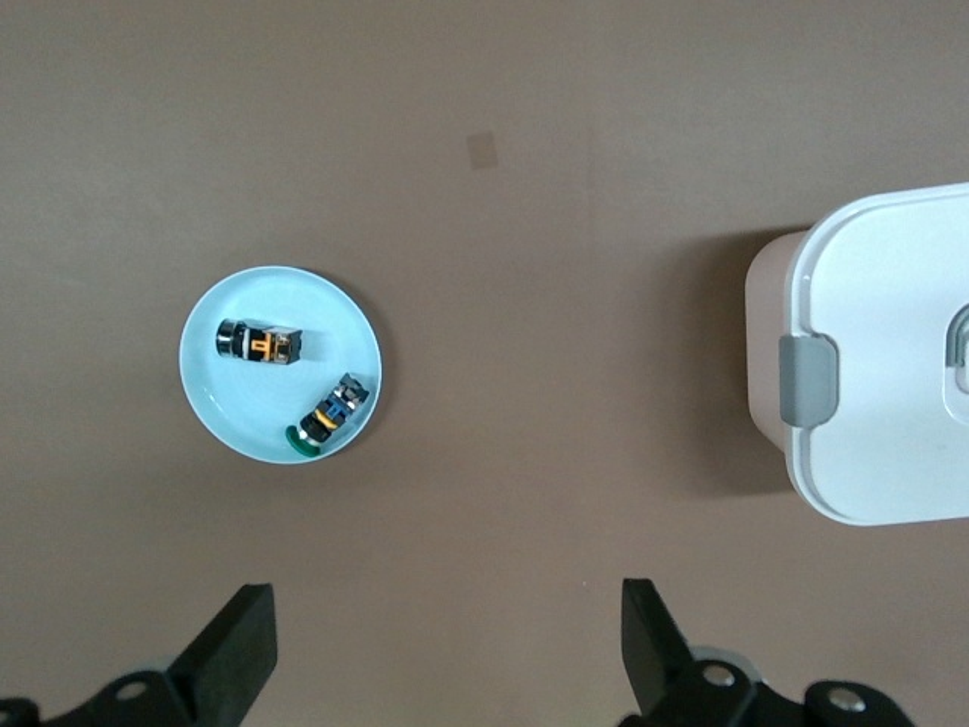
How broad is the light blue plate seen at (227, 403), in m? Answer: 0.189 m
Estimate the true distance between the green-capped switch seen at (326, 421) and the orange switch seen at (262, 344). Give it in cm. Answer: 8.8 cm
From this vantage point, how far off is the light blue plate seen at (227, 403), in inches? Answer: 22.1 in
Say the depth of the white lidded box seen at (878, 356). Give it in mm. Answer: 400 mm
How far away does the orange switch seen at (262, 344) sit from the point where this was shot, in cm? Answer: 51.5 cm
